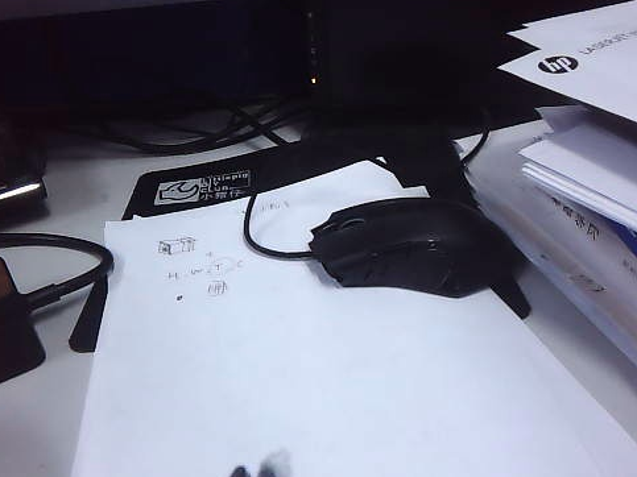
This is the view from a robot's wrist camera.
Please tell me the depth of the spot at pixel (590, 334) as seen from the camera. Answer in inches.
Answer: ~12.5 inches.
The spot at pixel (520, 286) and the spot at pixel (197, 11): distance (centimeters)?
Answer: ~36.2 centimeters.
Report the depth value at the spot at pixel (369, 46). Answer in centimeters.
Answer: ~47.4 centimeters.
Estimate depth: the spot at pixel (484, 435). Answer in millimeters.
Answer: ~264 millimeters.
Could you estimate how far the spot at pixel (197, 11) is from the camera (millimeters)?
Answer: ~524 millimeters.
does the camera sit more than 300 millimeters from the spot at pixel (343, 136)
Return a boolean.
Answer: True
